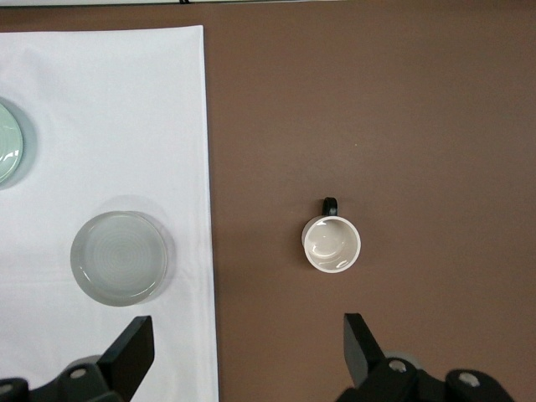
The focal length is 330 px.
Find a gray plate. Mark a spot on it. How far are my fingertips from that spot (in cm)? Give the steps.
Where the fingertips would meet: at (248, 320), depth ≈ 16.4 cm
Gray plate: at (120, 257), depth ≈ 62.6 cm
Forward = object depth - fingertip depth = 62.6 - 16.4 = 46.2 cm
Right of the fingertips ≈ -28.0 cm
Down from the fingertips ≈ 4.7 cm
Distance = √(forward² + right² + down²) = √(46.2² + (-28.0)² + 4.7²) = 54.2 cm
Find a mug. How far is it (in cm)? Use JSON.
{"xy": [332, 243], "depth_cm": 62.0}
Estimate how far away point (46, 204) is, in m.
0.628
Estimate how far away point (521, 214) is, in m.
0.622
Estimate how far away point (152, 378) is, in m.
0.639
